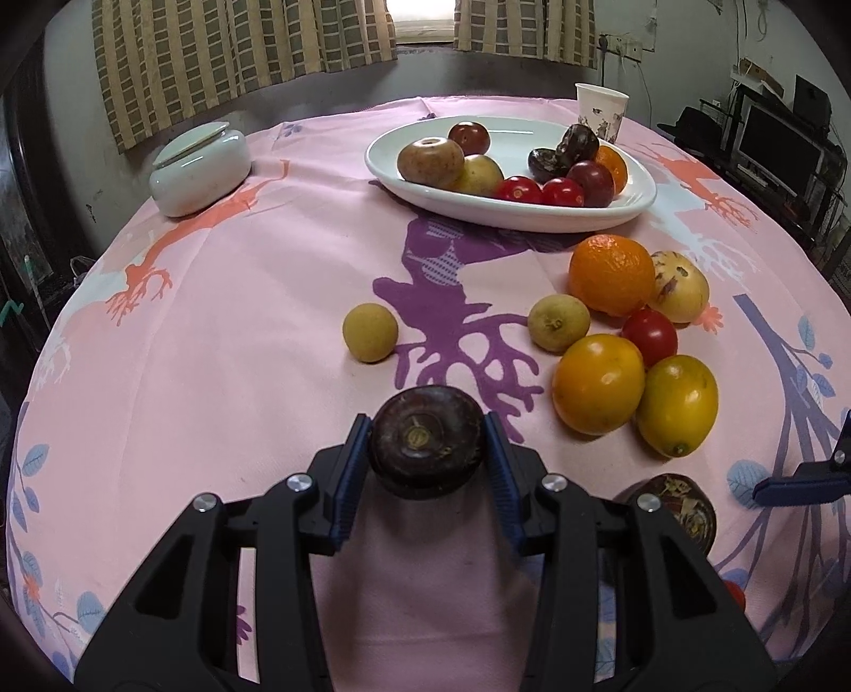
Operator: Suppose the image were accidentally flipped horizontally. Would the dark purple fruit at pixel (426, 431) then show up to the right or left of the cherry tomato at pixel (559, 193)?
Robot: Right
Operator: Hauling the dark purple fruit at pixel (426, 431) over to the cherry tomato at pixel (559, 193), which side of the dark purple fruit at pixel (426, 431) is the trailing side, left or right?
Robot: Left
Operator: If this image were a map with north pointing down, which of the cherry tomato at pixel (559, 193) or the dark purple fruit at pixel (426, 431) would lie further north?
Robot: The dark purple fruit
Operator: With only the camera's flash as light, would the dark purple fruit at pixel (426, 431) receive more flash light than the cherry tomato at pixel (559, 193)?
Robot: Yes
